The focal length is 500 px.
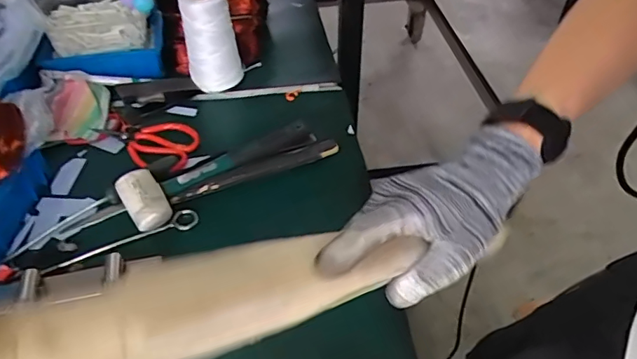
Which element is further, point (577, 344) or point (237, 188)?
point (237, 188)

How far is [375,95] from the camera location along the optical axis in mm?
1840

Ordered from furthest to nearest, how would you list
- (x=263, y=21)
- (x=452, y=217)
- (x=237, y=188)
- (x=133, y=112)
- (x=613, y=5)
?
(x=263, y=21)
(x=133, y=112)
(x=237, y=188)
(x=613, y=5)
(x=452, y=217)

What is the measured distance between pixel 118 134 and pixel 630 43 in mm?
640

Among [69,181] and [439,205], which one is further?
[69,181]

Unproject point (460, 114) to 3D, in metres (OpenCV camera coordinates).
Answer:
(0.518, -0.238, 1.824)

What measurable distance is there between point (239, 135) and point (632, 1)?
20.77 inches

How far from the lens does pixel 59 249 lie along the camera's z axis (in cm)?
60.2

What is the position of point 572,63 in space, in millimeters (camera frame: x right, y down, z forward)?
(181, -83, 356)

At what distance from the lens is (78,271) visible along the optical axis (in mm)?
565

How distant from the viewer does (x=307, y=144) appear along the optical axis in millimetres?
729

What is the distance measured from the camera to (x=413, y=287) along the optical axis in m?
0.305

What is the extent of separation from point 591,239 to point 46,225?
1.454m

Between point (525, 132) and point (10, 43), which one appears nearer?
point (525, 132)

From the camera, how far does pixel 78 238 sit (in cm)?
61.6

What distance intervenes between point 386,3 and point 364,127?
0.699 m

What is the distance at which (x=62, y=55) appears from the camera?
2.459ft

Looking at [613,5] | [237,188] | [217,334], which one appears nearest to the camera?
[217,334]

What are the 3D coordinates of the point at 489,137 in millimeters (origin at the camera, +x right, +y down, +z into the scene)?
(121, -30, 352)

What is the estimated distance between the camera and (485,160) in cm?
34.2

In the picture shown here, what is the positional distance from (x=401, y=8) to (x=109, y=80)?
66.15 inches

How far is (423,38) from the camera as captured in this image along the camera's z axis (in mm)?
2156

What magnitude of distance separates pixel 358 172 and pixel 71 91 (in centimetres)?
43.9
